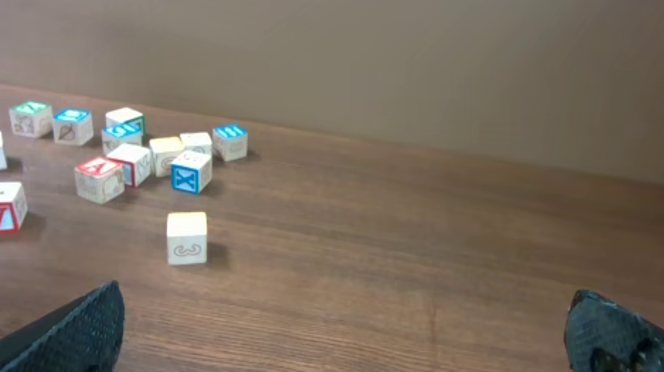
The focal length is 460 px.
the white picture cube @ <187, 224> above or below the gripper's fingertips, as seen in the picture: Above
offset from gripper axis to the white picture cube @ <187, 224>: Left: 128mm, down: 140mm
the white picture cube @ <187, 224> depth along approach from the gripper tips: 234mm
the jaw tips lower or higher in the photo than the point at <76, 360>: Higher
